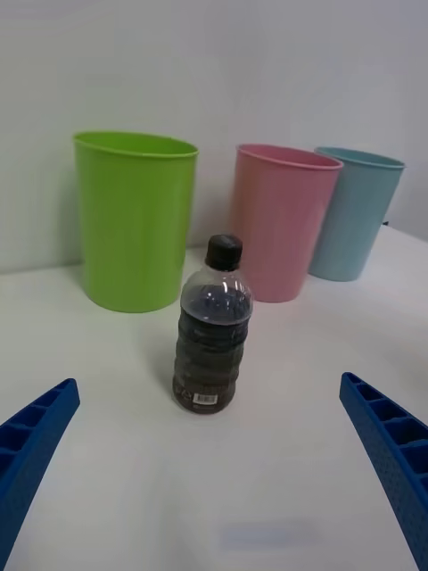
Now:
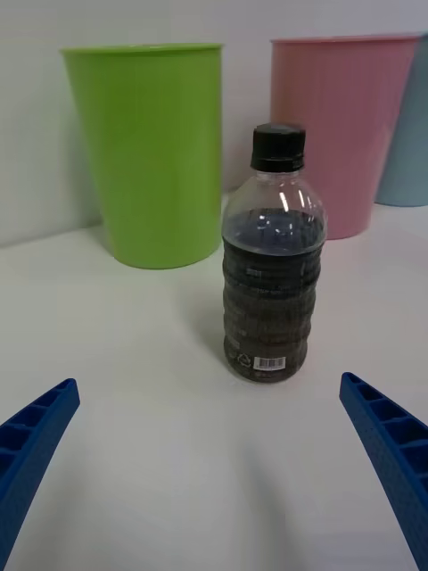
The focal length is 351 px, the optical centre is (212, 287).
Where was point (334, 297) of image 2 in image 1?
[263, 351]
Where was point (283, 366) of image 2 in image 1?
[215, 401]
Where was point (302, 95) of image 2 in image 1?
[255, 192]
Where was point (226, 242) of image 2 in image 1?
[182, 308]
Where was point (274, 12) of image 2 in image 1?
[243, 118]
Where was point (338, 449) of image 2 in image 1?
[246, 465]
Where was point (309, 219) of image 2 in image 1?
[240, 300]
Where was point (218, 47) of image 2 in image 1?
[195, 155]
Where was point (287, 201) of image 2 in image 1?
[226, 288]
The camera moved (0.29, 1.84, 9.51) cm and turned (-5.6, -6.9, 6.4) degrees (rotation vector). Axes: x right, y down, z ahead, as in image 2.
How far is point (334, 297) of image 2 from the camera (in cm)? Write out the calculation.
Same point in image 1: (263, 351)
Lens distortion: small
Without the rotation = (263, 351) rotated by (5.6, 6.9, -6.4) degrees = (311, 309)
Parallax in x = 311 − 334 = -23 px
Pixels from centre = 311 − 212 = 99 px
Depth = (focal length × move right − pixels from centre × move ahead) ÷ parallax = (351 × 0.29 − 99 × 9.51) ÷ (-23) = (101.79 − 941.49) ÷ (-23) = -839.7 ÷ (-23) = 36.5 cm
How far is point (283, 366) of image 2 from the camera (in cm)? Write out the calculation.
Same point in image 1: (215, 401)
Lens distortion: small
Without the rotation = (215, 401) rotated by (5.6, 6.9, -6.4) degrees = (267, 362)
Parallax in x = 267 − 283 = -16 px
Pixels from centre = 267 − 212 = 55 px
Depth = (focal length × move right − pixels from centre × move ahead) ÷ parallax = (351 × 0.29 − 55 × 9.51) ÷ (-16) = (101.79 − 523.05) ÷ (-16) = -421.26 ÷ (-16) = 26.3 cm
